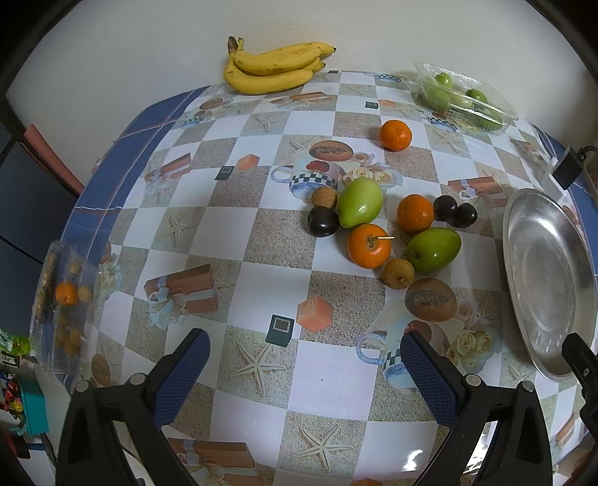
Input: Tell me which is wider in reality: the brownish-yellow fruit at (397,274) or the green fruit at (432,248).
Output: the green fruit
Input: To end up at the dark fruit at (322,220), should the green fruit at (432,248) be nudged left or right?
Output: left
Input: Considering only width, is the dark fruit at (322,220) narrow enough to pass between fingers opened to 6 cm? Write 1 for yes and 0 for no.
Output: 1
Input: Along the camera's axes, how far is it from the brownish-yellow fruit at (397,274) to the green fruit at (432,248) in each of left/right, up/down and forward/back?
Output: 3.0 cm to the right, 2.1 cm up, 0.7 cm back
